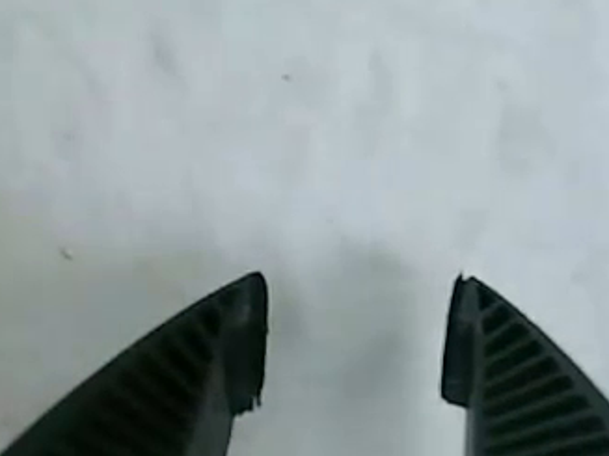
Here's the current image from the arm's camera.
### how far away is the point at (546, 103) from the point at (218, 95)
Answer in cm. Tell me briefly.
approx 6.4 cm

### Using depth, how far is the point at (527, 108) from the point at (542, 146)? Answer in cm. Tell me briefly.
Just about 0.8 cm.

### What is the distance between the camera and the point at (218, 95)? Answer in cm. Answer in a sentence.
That's 16.1 cm.

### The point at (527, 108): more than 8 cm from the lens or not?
Yes

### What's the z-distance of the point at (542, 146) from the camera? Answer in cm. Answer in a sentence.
The camera is 16.5 cm from the point at (542, 146).

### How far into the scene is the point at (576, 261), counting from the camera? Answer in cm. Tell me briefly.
16.4 cm or so.

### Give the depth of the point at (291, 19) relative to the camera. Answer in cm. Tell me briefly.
Maybe 16.2 cm.

